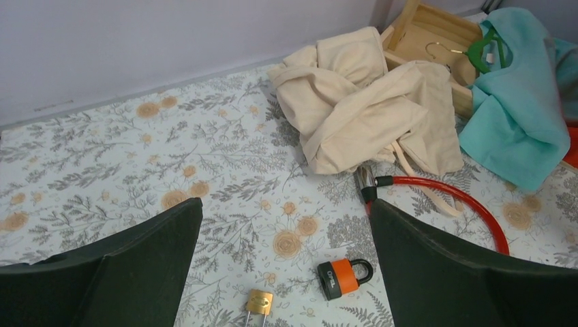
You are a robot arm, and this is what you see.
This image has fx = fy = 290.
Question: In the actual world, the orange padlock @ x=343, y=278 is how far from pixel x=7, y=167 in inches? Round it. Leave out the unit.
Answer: 21

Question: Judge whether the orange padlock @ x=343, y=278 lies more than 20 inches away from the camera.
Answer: nope

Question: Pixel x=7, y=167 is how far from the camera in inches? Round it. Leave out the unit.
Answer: 18

